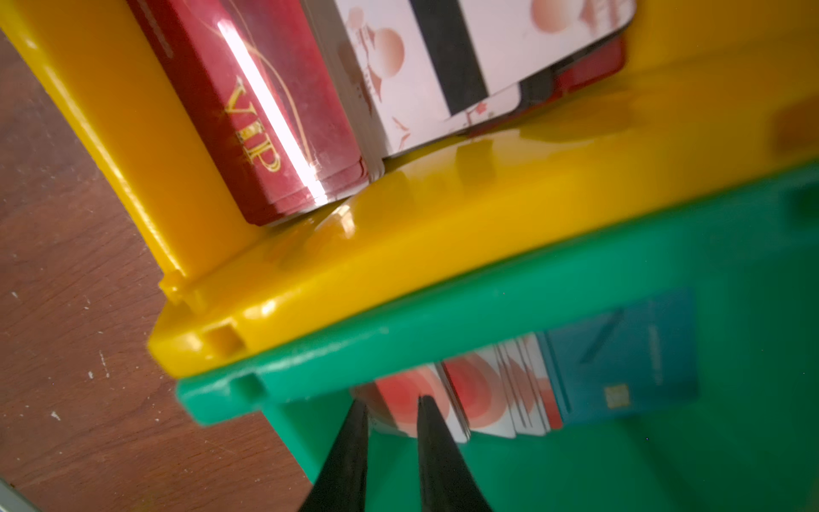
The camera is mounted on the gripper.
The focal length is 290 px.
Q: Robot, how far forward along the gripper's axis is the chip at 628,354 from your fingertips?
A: 0.018m
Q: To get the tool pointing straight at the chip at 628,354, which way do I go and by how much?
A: right by 0.085m and up by 0.009m
